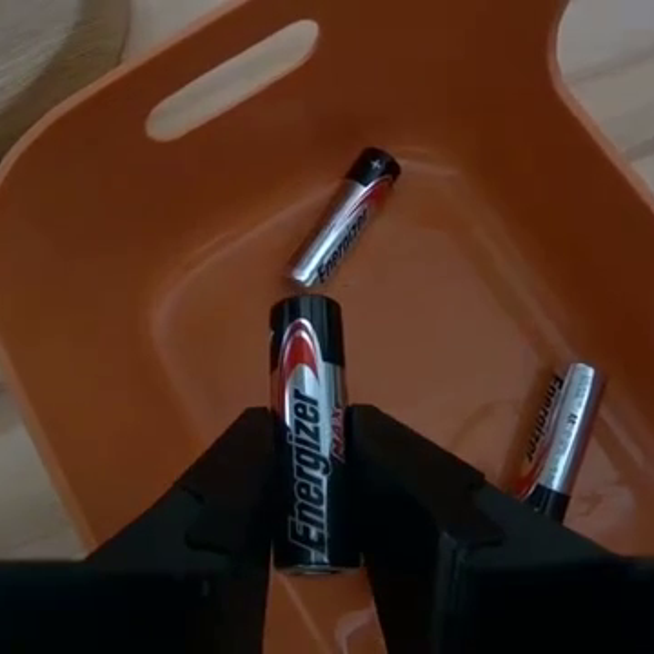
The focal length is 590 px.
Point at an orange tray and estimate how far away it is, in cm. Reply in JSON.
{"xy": [524, 269], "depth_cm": 17.9}
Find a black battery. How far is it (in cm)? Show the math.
Position in the image: (313, 542)
Edge pixels: (296, 297), (318, 572)
Apparent span = √((318 − 296)² + (572 − 297)²) = 276 px
True span ≈ 4.7 cm
Distance from the camera = focal length × true span / apparent span = 590 × 4.7 / 276 = 10.0 cm
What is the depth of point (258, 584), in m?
0.077
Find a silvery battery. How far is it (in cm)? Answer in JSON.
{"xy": [375, 173], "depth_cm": 17.9}
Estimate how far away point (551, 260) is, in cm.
17.2
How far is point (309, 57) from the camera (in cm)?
14.3
